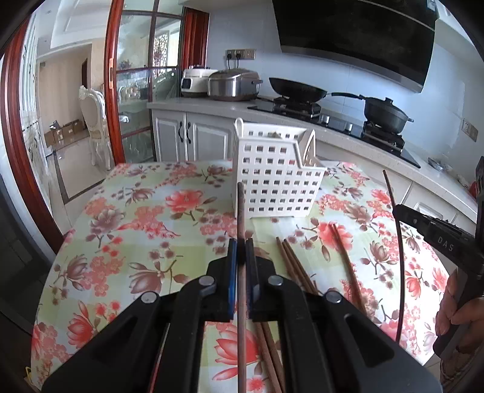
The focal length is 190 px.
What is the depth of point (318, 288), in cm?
22.2
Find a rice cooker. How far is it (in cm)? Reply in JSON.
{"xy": [195, 77], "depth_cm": 107.3}
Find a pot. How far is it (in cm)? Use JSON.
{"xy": [236, 83], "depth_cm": 93.5}
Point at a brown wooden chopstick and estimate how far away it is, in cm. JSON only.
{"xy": [353, 283], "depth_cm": 22.4}
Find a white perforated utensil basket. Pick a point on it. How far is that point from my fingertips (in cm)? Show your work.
Where the fingertips would meet: at (241, 247), depth ≈ 13.1 cm
White perforated utensil basket: at (278, 167), depth ≈ 26.9 cm
Ahead = object depth - fingertip depth = 26.9 - 13.1 = 13.8 cm
Right of the fingertips ≈ 5.4 cm
Down from the fingertips ≈ -8.2 cm
Distance = √(ahead² + right² + down²) = √(13.8² + 5.4² + (-8.2)²) = 16.9 cm
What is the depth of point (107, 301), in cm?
17.1
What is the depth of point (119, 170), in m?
0.442
